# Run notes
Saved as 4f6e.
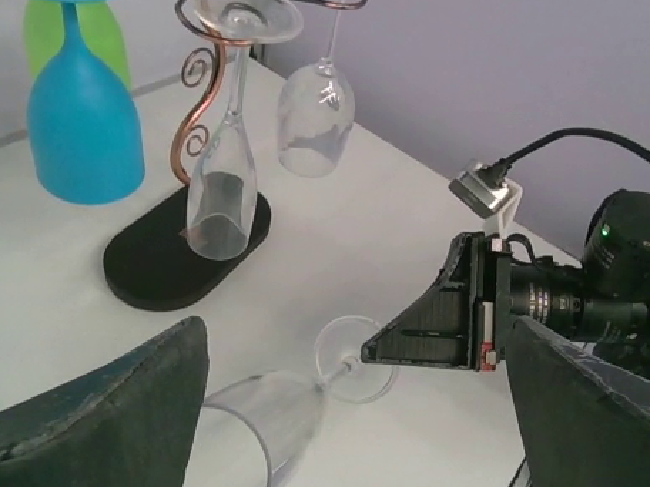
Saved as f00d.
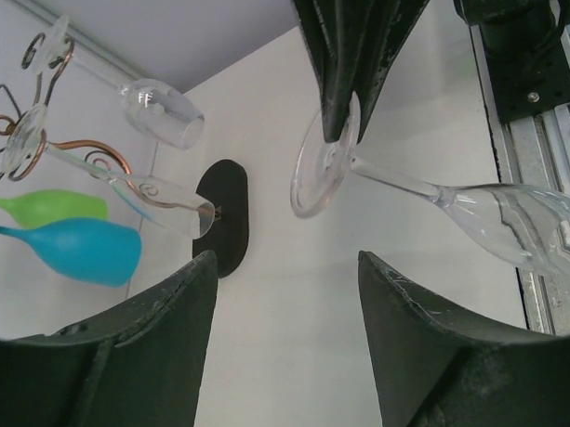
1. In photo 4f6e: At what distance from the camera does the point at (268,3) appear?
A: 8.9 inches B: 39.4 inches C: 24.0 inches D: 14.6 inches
D
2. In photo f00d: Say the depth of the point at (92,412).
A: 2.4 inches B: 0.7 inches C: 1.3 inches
A
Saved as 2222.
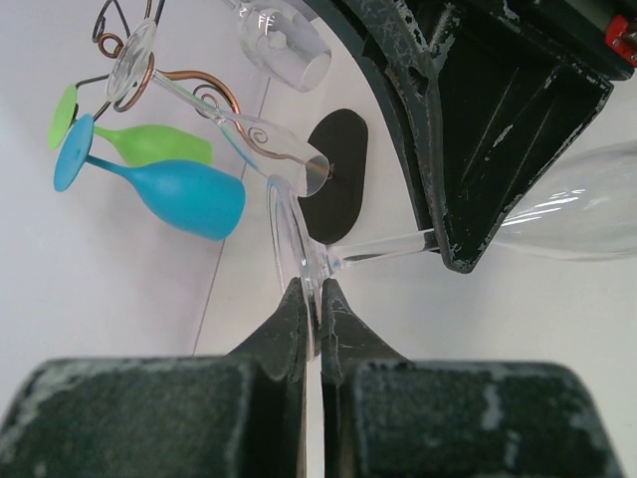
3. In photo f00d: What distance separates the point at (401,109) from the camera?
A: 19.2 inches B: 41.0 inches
A
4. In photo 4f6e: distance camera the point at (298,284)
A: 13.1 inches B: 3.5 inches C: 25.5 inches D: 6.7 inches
C
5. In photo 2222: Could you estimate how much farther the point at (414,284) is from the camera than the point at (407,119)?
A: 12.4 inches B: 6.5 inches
A
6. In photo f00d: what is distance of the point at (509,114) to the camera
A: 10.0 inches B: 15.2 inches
B
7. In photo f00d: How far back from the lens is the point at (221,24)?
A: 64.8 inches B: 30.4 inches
B
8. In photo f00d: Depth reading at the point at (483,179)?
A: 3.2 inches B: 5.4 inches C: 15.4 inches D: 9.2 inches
C
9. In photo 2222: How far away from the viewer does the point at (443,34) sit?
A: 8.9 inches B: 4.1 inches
B
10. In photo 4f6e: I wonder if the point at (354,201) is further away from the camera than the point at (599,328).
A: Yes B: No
A
